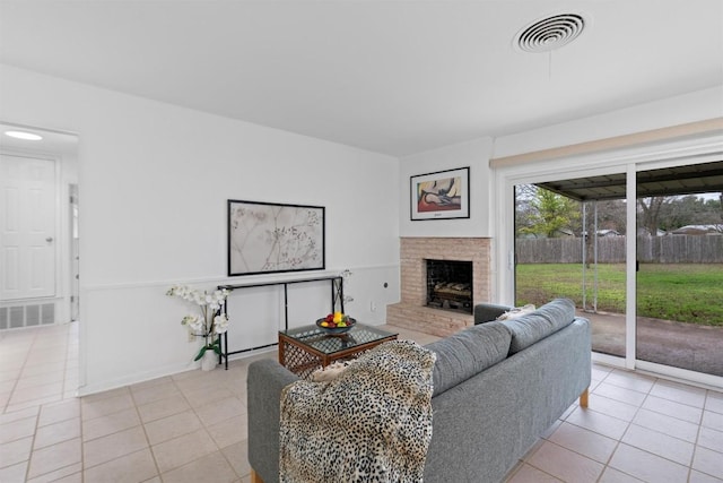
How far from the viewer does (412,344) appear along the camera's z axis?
130cm

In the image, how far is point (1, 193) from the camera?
4242 mm

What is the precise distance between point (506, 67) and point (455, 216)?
2.16 meters

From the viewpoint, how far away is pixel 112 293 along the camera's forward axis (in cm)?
273

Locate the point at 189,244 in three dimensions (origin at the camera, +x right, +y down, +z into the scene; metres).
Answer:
(-1.59, 0.03, 3.10)

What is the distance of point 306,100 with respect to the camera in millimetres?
2895

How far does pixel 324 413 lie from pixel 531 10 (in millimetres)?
2132

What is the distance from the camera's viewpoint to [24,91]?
7.88 feet

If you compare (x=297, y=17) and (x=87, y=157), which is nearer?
(x=297, y=17)

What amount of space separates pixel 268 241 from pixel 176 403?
1.67 m

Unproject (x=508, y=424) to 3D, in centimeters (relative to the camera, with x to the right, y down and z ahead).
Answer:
(67, 83, 151)

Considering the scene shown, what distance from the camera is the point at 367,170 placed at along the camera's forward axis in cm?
461

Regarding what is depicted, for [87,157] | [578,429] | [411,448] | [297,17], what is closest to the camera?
[411,448]

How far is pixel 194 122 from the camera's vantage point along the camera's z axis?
3.13 meters

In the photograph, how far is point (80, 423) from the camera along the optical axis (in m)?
2.23

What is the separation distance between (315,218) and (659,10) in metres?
3.22

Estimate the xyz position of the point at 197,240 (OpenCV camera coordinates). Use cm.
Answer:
(-154, -1, 315)

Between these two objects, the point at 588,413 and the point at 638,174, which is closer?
the point at 588,413

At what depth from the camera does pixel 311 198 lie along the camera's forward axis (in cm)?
399

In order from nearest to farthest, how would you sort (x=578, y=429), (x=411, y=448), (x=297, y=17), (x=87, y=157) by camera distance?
1. (x=411, y=448)
2. (x=297, y=17)
3. (x=578, y=429)
4. (x=87, y=157)

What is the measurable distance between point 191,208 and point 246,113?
1040mm

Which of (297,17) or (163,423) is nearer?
(297,17)

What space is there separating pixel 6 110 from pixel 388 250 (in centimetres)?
395
